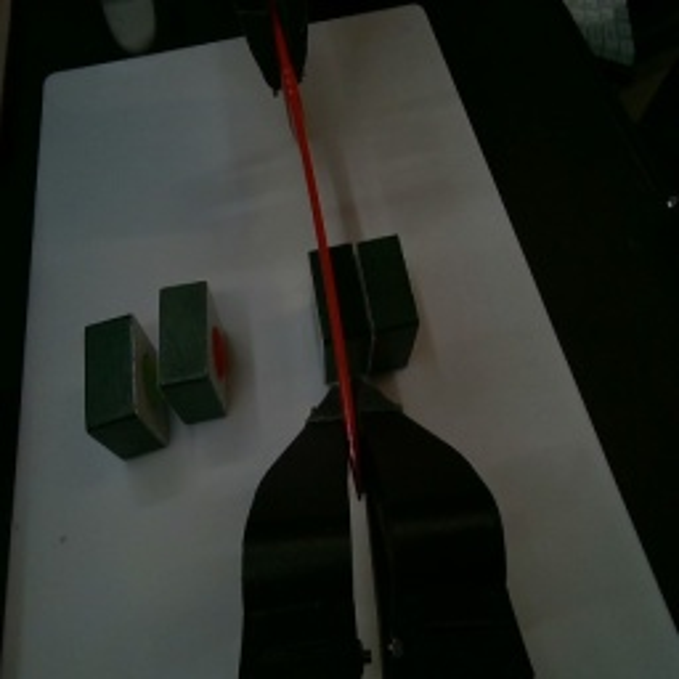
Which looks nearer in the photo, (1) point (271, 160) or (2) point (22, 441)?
(2) point (22, 441)

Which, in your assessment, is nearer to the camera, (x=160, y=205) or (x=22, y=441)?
(x=22, y=441)

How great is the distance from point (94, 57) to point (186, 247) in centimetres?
12.4

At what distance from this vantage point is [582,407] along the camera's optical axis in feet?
0.582

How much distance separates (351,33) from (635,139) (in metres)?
0.167

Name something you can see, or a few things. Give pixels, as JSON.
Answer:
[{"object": "blade", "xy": [311, 186]}]

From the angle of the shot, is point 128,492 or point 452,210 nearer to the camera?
point 128,492

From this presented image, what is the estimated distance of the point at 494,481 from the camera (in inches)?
6.61

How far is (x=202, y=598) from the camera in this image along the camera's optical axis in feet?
0.508

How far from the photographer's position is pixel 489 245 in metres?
0.202

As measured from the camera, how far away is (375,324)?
151 mm

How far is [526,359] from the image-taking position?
0.184m

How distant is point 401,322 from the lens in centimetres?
15.2

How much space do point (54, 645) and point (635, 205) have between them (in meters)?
0.299

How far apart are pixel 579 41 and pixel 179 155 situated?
0.242m

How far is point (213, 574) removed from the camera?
0.158 m

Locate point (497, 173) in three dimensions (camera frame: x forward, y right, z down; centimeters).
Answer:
(21.6, 8.3, -6.9)

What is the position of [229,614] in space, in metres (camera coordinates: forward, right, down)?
(0.153, -0.042, 0.076)
